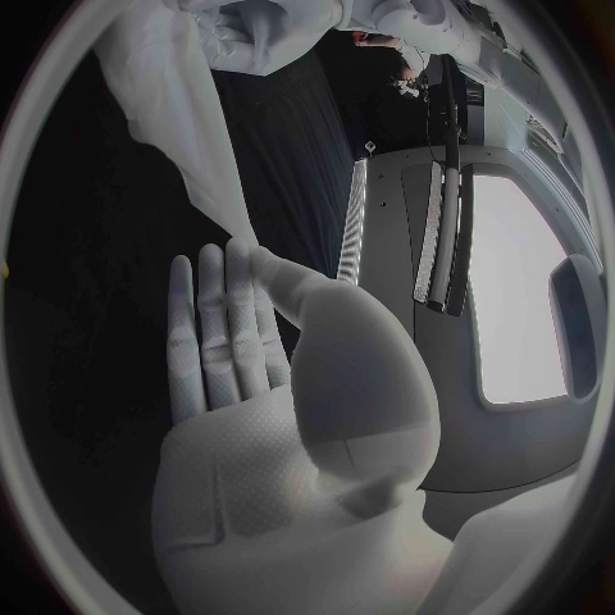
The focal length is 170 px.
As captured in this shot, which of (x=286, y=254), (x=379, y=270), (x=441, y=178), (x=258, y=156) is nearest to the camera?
(x=441, y=178)

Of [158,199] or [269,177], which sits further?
[269,177]

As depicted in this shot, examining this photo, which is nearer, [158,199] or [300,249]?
[158,199]

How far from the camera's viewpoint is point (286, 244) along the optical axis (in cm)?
103.4

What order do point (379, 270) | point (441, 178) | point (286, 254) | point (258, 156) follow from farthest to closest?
point (379, 270)
point (286, 254)
point (258, 156)
point (441, 178)

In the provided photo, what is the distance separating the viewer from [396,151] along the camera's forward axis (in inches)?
86.24

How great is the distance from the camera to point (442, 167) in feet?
1.19

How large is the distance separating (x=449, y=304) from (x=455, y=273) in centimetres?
6.6

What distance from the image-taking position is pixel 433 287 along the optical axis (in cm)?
35.8

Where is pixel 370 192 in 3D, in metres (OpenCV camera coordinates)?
(0.972, -1.311, 2.162)

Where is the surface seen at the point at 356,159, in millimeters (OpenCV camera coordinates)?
(968, -2131, 2598)

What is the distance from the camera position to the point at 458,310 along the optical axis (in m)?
0.30

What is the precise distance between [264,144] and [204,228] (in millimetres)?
577

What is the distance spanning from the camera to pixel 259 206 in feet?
2.68

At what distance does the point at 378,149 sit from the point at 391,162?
36.5 centimetres

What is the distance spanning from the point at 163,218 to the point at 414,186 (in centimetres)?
261.4

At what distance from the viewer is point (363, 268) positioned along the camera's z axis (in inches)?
71.86

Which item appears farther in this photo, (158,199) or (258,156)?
(258,156)

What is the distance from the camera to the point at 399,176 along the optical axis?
6.567 ft

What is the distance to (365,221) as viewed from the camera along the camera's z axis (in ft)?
6.67

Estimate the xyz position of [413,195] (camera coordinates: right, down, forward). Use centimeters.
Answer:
(141.7, -115.1, 178.3)

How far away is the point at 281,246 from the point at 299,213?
12.01 inches

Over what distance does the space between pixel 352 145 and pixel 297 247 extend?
244.7cm
